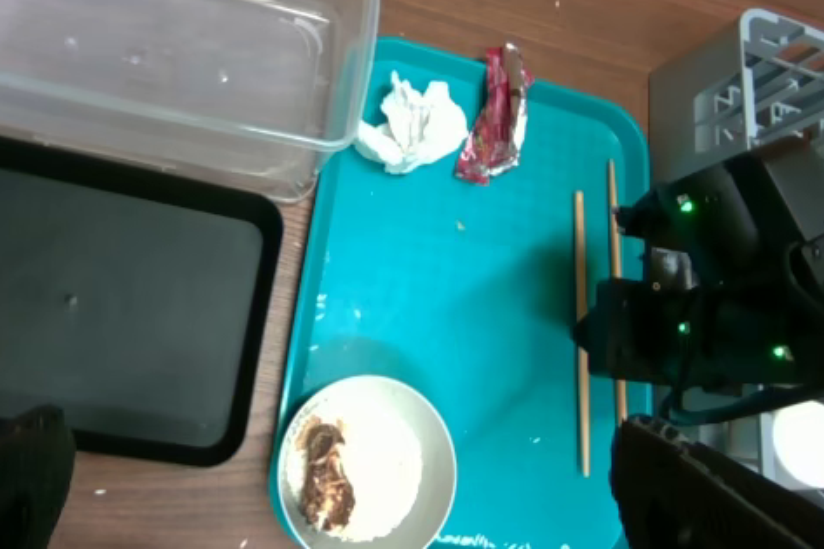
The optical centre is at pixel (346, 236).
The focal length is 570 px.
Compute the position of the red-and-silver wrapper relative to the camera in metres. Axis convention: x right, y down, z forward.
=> [0.122, -0.068, 0.484]
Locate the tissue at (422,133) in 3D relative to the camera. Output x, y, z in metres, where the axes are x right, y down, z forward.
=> [0.062, -0.084, 0.459]
